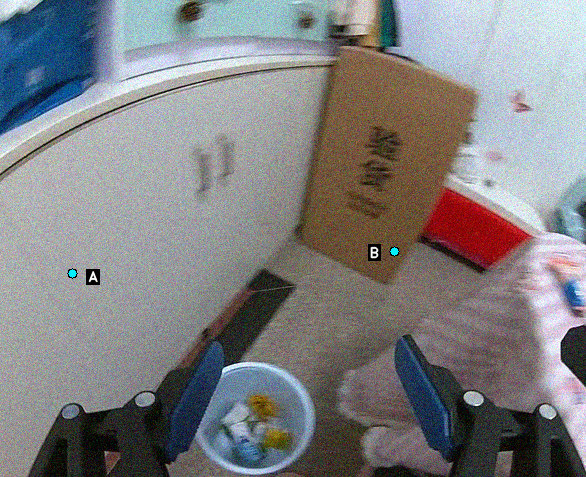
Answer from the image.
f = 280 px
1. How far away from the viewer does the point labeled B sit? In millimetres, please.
about 1025 millimeters
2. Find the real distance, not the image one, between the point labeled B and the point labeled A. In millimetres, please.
about 1000 millimeters
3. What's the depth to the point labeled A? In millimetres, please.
about 325 millimeters
